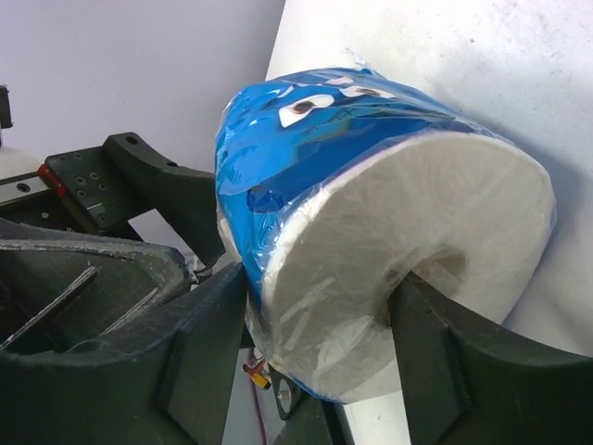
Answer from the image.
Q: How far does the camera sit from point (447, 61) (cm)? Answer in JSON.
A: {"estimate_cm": 19.8}
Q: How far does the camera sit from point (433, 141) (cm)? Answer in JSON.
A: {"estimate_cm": 10.0}
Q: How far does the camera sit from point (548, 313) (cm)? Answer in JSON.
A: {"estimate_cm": 14.4}
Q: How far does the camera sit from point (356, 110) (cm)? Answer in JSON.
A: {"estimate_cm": 11.6}
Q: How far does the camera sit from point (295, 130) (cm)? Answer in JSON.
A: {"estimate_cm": 12.1}
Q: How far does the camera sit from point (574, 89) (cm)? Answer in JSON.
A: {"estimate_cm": 13.6}
